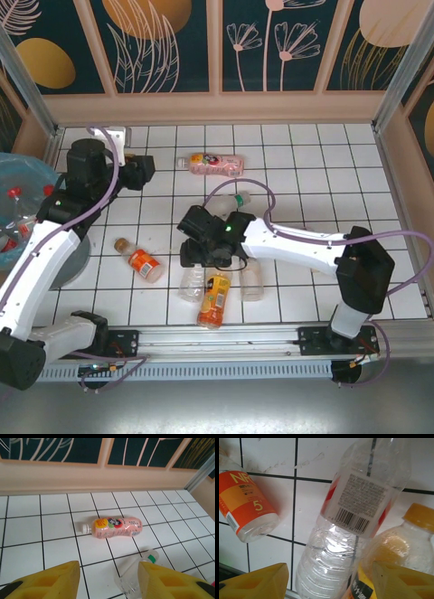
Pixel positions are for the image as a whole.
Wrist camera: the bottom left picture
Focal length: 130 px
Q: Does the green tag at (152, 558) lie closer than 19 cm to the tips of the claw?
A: No.
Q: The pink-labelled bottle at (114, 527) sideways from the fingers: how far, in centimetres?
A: 2.0 to the right
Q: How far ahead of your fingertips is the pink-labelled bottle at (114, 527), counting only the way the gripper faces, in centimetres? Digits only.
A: 29.4
